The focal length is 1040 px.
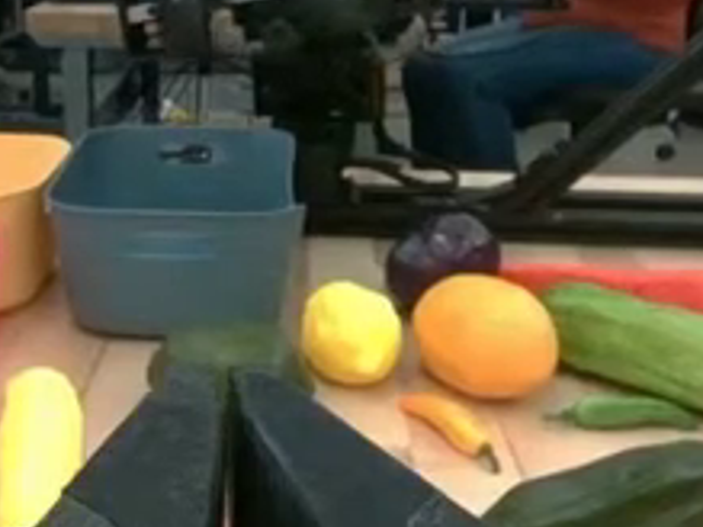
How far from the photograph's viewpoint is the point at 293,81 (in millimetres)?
721

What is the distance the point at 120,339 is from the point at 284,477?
0.508m

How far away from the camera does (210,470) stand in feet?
0.262

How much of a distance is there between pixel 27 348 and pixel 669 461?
12.50 inches

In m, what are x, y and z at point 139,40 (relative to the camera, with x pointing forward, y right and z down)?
(0.589, -0.122, -0.129)

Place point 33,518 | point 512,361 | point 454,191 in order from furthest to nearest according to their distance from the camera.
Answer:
point 454,191 > point 512,361 > point 33,518

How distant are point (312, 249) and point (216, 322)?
0.579 ft

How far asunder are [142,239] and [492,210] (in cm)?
31.6

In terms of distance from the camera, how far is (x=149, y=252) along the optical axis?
0.547 metres

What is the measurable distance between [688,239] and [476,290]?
11.89 inches

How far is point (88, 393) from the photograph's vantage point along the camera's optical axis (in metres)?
0.509

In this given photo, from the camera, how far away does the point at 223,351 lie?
1.608 feet

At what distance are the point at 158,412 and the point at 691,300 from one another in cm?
56.5

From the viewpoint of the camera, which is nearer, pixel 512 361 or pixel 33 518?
pixel 33 518

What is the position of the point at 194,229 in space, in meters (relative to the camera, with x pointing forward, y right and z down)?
(0.544, -0.083, -0.018)

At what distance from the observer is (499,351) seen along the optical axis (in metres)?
0.520

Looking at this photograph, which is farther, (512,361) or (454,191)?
(454,191)

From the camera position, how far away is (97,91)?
7.205 feet

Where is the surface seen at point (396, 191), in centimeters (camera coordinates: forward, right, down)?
(80.2, 2.9, -5.4)

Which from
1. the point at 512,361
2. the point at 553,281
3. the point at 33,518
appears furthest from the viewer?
the point at 553,281

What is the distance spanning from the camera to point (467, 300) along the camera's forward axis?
0.534 m

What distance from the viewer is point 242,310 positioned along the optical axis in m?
0.573

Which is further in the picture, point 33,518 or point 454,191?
point 454,191
